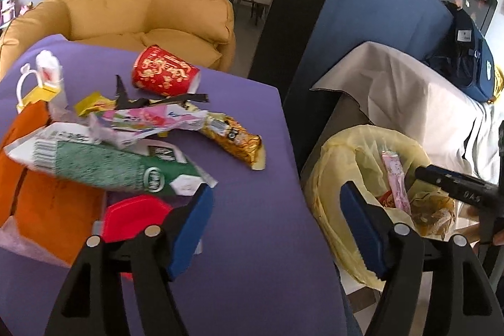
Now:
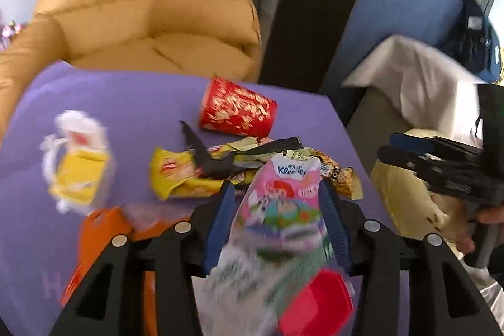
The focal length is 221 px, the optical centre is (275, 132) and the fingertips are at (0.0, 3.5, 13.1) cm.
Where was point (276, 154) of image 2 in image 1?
[175, 103]
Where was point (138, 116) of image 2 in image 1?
[97, 75]
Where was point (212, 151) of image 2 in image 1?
[131, 99]
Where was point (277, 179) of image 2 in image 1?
[160, 116]
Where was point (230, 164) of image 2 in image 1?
[139, 107]
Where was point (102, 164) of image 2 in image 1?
[55, 94]
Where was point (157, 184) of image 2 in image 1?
[81, 109]
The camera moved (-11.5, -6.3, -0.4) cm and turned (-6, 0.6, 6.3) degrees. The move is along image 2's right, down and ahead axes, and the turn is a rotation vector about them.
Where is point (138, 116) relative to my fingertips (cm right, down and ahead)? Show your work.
Match in image 1: (97, 75)
Lens distortion: too large to triangulate
Depth ≈ 24.8 cm
Right of the camera ≈ -17.9 cm
Down from the camera ≈ -2.2 cm
Offset = (right, down, depth) - fingertips = (-17.9, -2.2, 24.8) - (0.0, 3.5, 13.1) = (-17.9, -5.7, 11.7) cm
Between the fingers? no
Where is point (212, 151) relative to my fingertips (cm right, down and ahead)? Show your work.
Match in image 1: (131, 99)
Lens distortion: too large to triangulate
Depth ≈ 22.9 cm
Right of the camera ≈ -6.8 cm
Down from the camera ≈ 2.0 cm
Offset = (right, down, depth) - fingertips = (-6.8, 2.0, 22.9) - (0.0, 3.5, 13.1) = (-6.8, -1.5, 9.8) cm
Between the fingers? no
